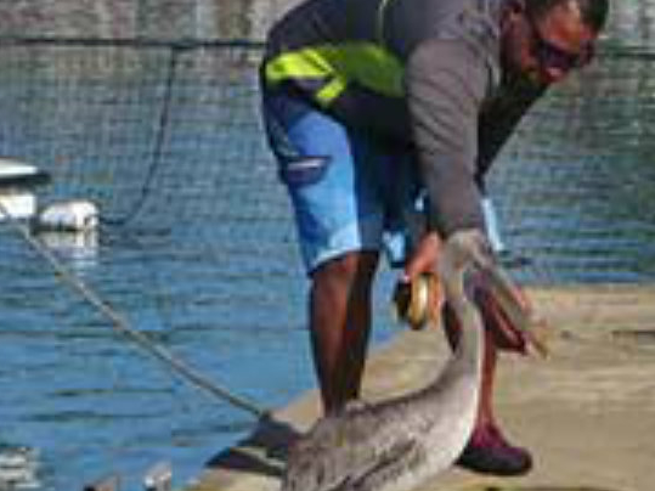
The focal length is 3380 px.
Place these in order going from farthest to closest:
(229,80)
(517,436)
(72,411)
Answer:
(229,80)
(72,411)
(517,436)

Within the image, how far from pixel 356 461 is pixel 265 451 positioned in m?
1.88

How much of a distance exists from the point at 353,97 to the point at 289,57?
25 cm

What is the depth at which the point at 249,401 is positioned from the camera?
17825 millimetres

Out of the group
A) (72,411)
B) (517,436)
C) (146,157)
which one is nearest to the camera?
(517,436)

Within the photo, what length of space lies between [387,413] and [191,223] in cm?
1542

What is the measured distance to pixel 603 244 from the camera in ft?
80.1

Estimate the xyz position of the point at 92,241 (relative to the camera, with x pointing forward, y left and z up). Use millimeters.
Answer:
(23917, 1661, 30)

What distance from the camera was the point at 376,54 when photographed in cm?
1053

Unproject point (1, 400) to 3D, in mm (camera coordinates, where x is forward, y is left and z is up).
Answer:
(18258, 1761, -838)

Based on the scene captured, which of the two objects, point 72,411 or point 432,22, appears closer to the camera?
point 432,22

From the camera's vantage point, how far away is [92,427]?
17181mm

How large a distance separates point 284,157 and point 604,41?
36177 mm

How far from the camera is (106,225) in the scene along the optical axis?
24605 millimetres

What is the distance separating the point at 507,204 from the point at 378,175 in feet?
51.2

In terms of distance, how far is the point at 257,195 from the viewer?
2633 centimetres

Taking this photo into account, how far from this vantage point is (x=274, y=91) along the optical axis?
10.7 metres

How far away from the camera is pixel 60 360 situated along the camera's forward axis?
1951 centimetres

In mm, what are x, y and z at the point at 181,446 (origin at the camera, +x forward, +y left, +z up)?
(16495, 712, -982)

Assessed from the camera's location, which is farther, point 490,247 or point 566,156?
point 566,156

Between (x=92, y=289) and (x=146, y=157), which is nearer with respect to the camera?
(x=92, y=289)

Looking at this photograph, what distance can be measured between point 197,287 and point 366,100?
11.7 metres

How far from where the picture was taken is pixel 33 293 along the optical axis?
22.1 metres
